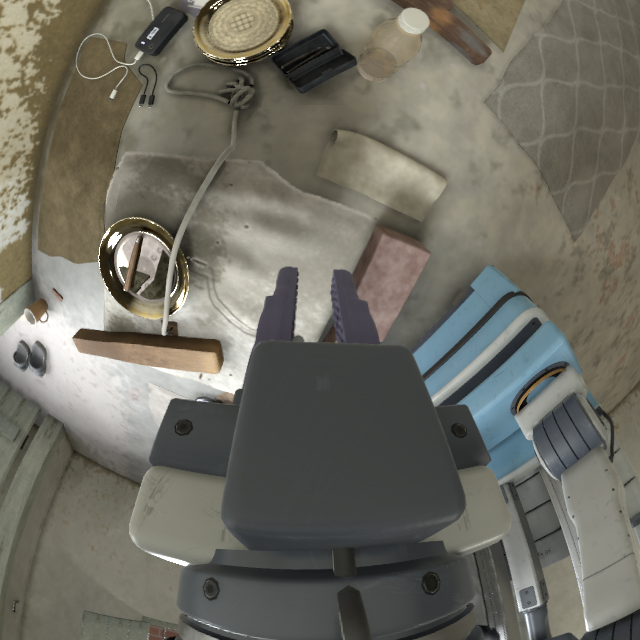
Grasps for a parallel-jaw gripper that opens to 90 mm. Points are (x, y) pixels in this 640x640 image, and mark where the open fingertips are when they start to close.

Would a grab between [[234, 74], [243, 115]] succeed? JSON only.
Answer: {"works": true}

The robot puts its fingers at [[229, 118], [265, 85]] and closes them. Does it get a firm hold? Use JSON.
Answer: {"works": true}

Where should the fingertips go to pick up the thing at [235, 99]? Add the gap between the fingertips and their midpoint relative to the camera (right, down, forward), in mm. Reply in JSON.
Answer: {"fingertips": [[234, 75], [244, 113]], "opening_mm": 80, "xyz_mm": [-139, -389, 345]}

